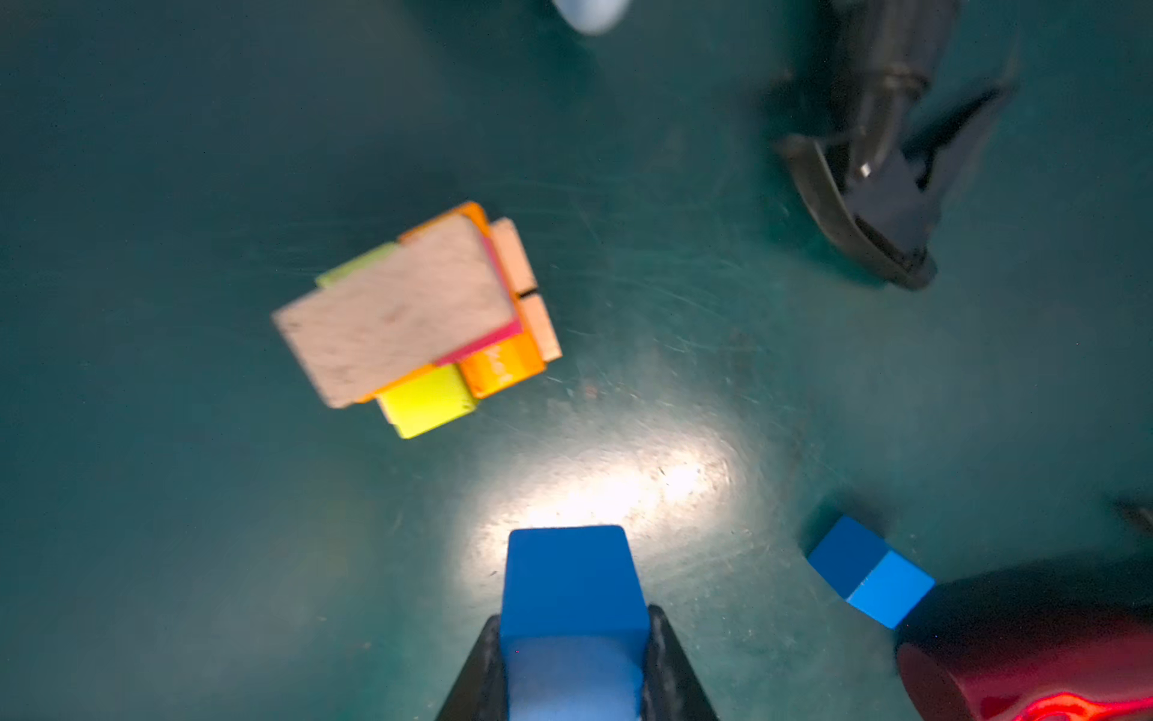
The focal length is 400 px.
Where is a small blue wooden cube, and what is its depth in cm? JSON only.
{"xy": [866, 572], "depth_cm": 18.3}
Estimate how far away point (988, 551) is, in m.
0.212
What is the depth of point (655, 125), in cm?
15.4
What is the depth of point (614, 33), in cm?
14.6
